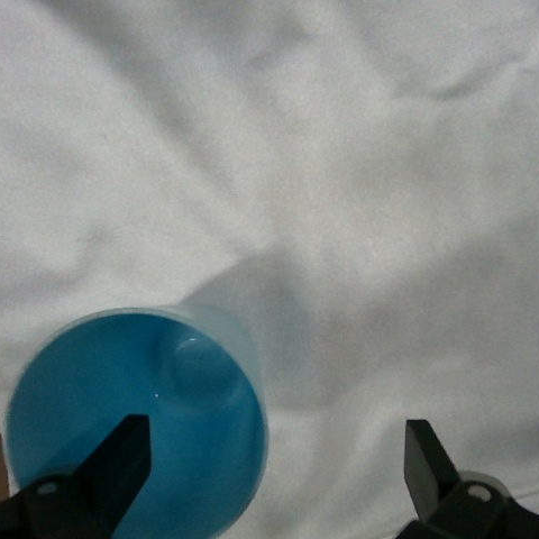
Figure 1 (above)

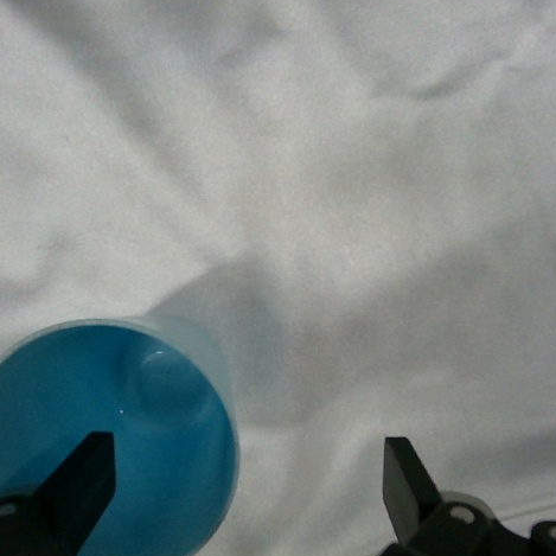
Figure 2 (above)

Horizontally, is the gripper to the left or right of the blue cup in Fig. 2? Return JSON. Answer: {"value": "right"}
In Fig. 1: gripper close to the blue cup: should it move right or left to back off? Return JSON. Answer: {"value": "right"}
